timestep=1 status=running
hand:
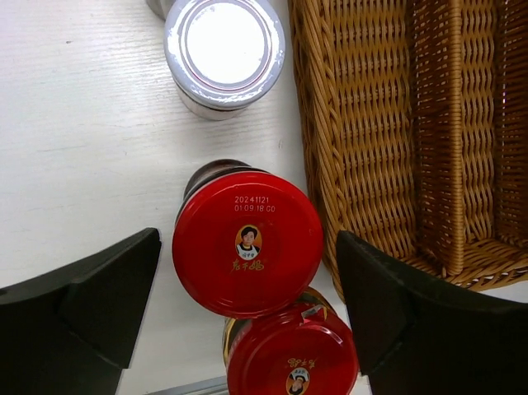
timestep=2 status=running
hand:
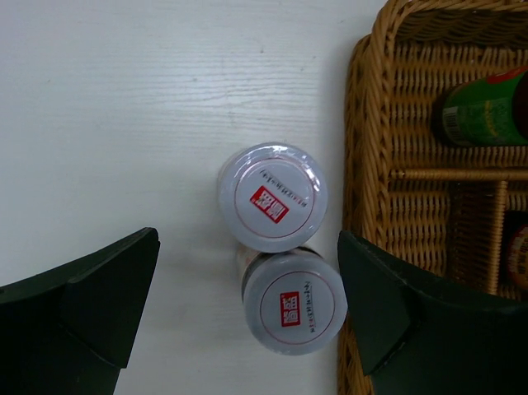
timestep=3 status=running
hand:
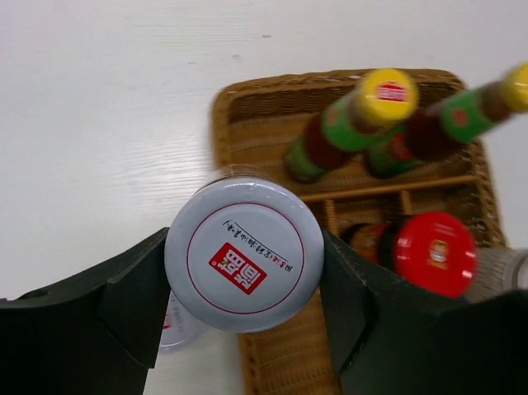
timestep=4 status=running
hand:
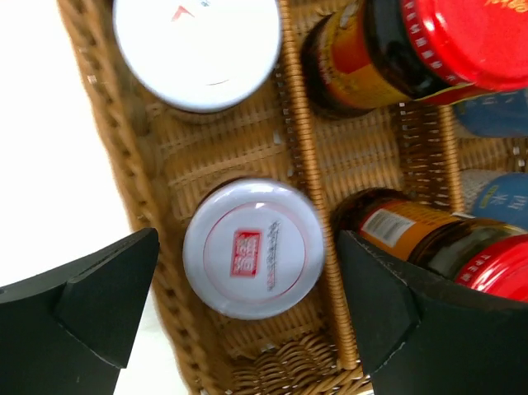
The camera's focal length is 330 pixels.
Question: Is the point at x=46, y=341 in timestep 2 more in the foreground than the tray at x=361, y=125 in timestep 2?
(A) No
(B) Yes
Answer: (B) Yes

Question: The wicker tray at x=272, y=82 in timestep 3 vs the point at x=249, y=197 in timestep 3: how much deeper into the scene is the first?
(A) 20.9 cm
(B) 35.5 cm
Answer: (A) 20.9 cm

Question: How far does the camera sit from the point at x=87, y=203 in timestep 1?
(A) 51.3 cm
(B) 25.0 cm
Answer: (B) 25.0 cm

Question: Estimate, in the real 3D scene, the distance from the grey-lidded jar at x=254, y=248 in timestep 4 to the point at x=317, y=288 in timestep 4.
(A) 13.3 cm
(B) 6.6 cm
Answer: (A) 13.3 cm

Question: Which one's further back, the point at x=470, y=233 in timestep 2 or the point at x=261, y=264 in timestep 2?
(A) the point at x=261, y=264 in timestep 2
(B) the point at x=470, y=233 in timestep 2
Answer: (B) the point at x=470, y=233 in timestep 2

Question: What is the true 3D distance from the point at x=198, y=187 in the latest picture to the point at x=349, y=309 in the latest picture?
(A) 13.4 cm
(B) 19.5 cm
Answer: (A) 13.4 cm

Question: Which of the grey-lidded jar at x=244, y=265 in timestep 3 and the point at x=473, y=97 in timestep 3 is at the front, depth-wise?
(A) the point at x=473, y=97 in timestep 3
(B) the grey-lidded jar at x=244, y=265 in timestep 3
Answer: (B) the grey-lidded jar at x=244, y=265 in timestep 3

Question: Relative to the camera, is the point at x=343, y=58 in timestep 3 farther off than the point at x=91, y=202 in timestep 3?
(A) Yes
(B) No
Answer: (A) Yes

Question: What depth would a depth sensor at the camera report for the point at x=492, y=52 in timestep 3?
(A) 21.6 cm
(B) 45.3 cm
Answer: (B) 45.3 cm

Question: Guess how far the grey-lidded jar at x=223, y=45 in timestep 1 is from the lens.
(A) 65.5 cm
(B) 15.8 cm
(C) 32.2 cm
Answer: (B) 15.8 cm

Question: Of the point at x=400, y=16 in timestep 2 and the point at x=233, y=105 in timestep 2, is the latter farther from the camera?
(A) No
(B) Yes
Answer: (B) Yes

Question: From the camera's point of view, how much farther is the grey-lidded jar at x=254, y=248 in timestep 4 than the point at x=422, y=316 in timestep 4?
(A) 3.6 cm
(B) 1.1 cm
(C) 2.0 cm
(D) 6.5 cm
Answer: (D) 6.5 cm

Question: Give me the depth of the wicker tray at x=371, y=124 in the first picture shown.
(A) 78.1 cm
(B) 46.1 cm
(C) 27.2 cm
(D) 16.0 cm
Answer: (C) 27.2 cm

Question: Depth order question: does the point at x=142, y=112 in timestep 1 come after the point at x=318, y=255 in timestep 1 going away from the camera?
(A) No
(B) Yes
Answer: (B) Yes

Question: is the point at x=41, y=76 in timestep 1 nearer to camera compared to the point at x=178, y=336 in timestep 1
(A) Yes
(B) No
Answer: (A) Yes

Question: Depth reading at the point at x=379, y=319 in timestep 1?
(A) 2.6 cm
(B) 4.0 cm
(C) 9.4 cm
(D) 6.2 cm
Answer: (C) 9.4 cm

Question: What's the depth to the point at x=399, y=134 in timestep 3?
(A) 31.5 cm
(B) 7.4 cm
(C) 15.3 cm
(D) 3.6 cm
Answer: (A) 31.5 cm

